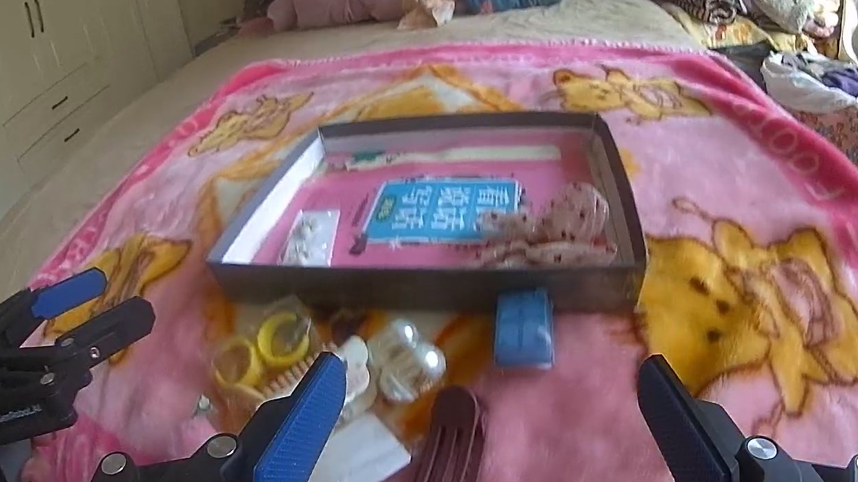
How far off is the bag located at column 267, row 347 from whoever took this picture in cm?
23.8
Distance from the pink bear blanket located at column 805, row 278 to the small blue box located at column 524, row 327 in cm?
22.3
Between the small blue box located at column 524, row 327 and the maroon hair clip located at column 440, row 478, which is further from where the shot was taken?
small blue box
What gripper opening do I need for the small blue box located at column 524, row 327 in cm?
3.2
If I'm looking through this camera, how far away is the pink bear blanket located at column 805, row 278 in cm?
25.5
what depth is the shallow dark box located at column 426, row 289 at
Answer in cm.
25.2
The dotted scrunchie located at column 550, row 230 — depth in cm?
27.9
